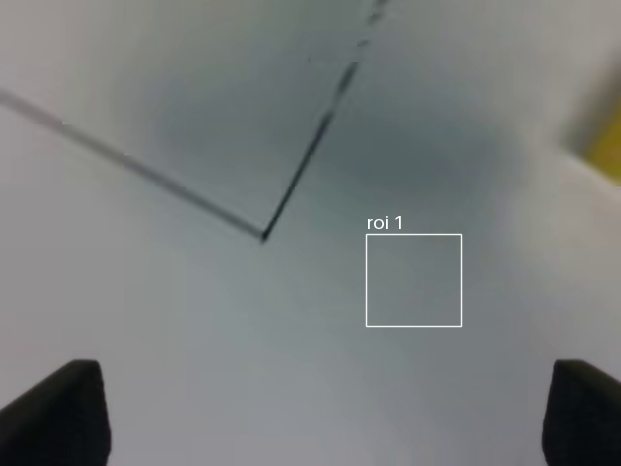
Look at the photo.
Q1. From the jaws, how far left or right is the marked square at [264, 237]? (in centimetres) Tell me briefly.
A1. 2.3 centimetres to the left or so.

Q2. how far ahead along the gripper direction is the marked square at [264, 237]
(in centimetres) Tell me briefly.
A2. Roughly 11.0 centimetres ahead of the tips.

